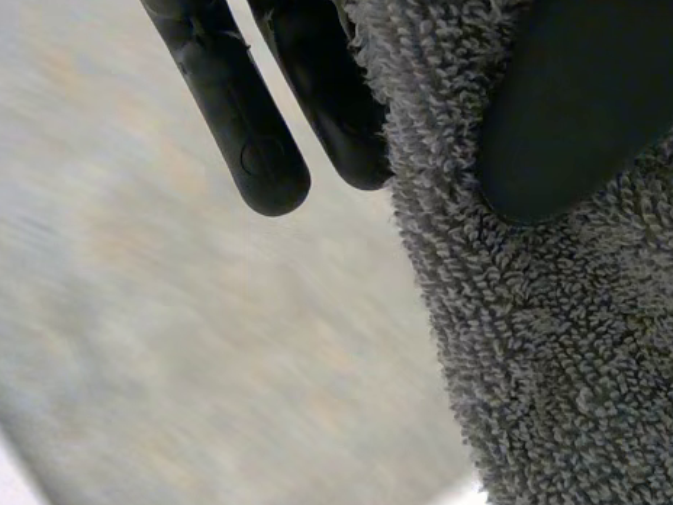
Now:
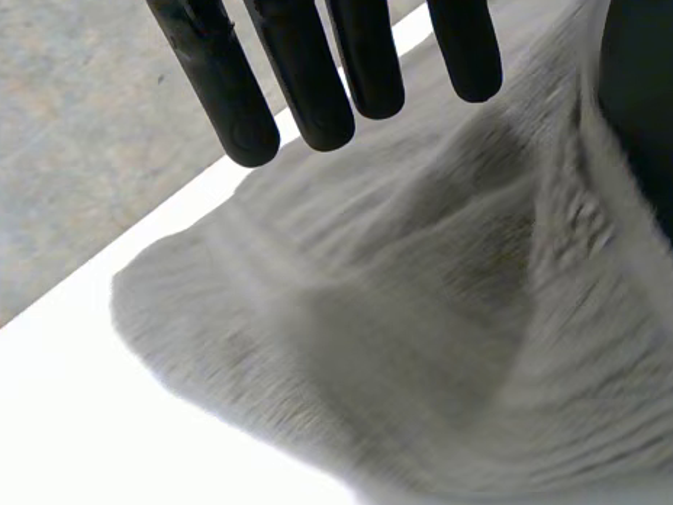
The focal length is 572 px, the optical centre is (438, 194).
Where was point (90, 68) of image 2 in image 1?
[379, 389]
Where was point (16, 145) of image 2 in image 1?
[309, 459]
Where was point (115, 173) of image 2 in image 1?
[384, 489]
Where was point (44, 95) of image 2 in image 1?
[338, 413]
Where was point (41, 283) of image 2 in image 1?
out of view
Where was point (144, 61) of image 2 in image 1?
[424, 383]
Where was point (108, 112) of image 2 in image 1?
[387, 430]
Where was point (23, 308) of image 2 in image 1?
out of view
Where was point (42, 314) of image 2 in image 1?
out of view
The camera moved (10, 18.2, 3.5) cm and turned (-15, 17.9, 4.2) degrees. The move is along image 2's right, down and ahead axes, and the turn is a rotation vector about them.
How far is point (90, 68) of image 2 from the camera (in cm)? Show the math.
Same point in image 1: (379, 389)
Lens distortion: small
Corrected for the turn = (379, 389) rotated by (15, -17.9, -4.2) degrees = (204, 251)
Parallax in y = 251 − 68 = 183 px
Pixels from centre = 251 − 194 = 57 px
Depth = (focal length × move down − pixels from centre × move ahead) ÷ parallax = (572 × 18.2 − 57 × 3.5) ÷ 183 = (10410.4 − 199.5) ÷ 183 = 10210.9 ÷ 183 = 55.8 cm
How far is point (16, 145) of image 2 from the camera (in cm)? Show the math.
Same point in image 1: (309, 459)
Lens distortion: small
Corrected for the turn = (309, 459) rotated by (15, -17.9, -4.2) degrees = (137, 328)
Parallax in y = 328 − 145 = 183 px
Pixels from centre = 328 − 194 = 134 px
Depth = (focal length × move down − pixels from centre × move ahead) ÷ parallax = (572 × 18.2 − 134 × 3.5) ÷ 183 = (10410.4 − 469) ÷ 183 = 9941.4 ÷ 183 = 54.3 cm
